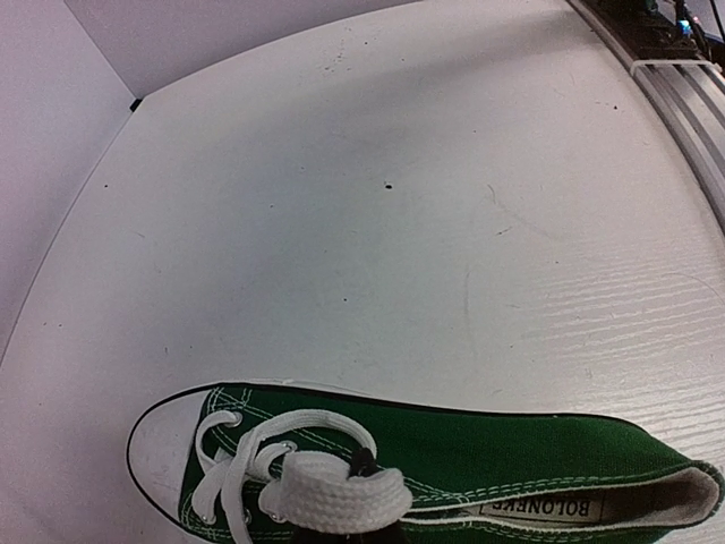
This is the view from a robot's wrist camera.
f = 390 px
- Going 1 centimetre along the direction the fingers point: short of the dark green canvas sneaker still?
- yes
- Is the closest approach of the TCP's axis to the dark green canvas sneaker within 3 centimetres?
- no
